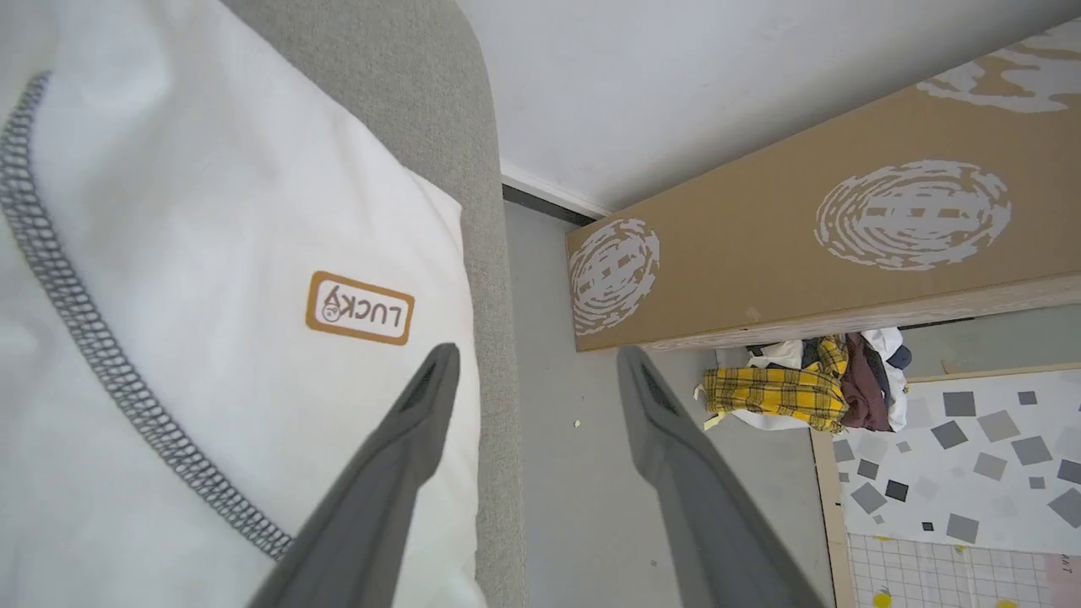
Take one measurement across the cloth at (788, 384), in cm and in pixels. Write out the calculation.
True span: about 31.3 cm
Edge pixels: (703, 384), (839, 384)
Span in the image = 839 - 703 = 136 px
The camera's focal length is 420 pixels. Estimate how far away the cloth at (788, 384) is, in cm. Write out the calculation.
Distance = focal length * true span / span in the image = 420 * 31.3 / 136 = 96.7 cm
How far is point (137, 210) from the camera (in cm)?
10.8
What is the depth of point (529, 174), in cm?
70.3
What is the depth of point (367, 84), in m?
0.224
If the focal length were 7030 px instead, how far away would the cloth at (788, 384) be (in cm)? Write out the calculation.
Distance = focal length * true span / span in the image = 7030 * 31.3 / 136 = 1617.9 cm
